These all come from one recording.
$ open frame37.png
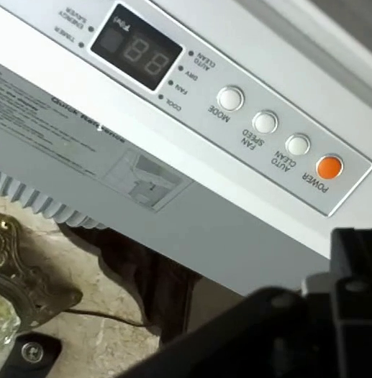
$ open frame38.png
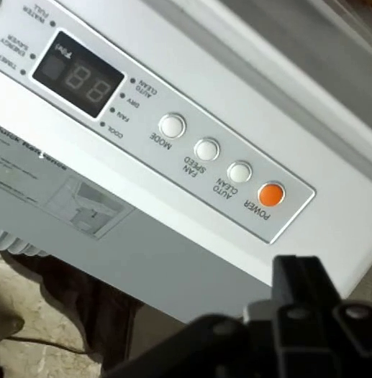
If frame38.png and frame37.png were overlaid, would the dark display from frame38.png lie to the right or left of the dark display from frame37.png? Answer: Left.
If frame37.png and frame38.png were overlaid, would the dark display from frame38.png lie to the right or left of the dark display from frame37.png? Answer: Left.
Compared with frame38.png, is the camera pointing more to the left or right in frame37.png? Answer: Left.
